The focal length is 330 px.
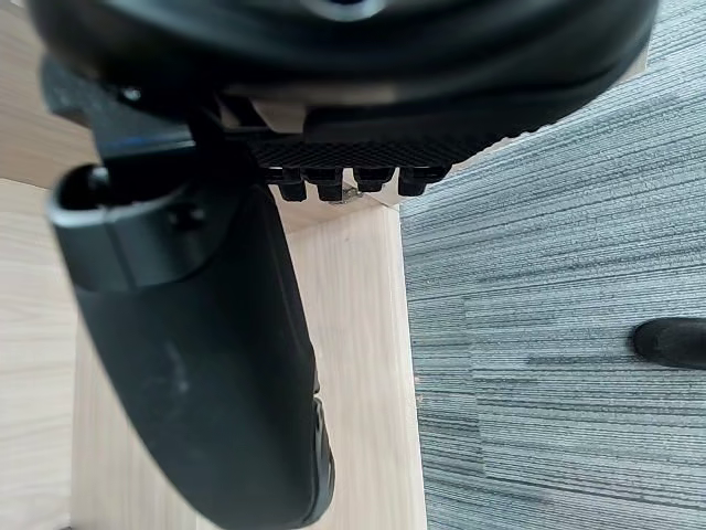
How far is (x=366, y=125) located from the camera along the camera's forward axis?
0.205 feet

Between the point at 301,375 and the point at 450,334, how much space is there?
59.1 cm

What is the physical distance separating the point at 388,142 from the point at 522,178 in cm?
59.2

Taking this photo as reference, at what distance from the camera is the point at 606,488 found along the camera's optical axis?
1.546ft

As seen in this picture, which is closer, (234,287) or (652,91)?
(234,287)

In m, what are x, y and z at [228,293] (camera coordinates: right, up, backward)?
(-0.021, -0.004, -0.054)

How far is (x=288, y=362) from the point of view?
0.068 m

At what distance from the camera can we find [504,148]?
600 mm

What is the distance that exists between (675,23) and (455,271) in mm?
491

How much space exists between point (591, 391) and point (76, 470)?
0.796 metres

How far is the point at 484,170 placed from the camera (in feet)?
2.029

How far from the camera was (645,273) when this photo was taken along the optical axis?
47.3cm

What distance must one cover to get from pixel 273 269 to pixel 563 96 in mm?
62

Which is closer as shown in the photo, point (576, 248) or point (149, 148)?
point (149, 148)

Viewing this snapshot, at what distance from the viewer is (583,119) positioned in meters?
0.535

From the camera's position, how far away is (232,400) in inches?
2.41

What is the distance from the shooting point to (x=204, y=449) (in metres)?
0.066

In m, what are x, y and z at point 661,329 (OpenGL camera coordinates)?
(0.406, -0.081, -0.445)

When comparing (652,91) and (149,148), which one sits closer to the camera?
(149,148)

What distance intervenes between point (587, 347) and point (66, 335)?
794mm

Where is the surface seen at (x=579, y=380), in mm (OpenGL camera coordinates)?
(334, -169, -506)
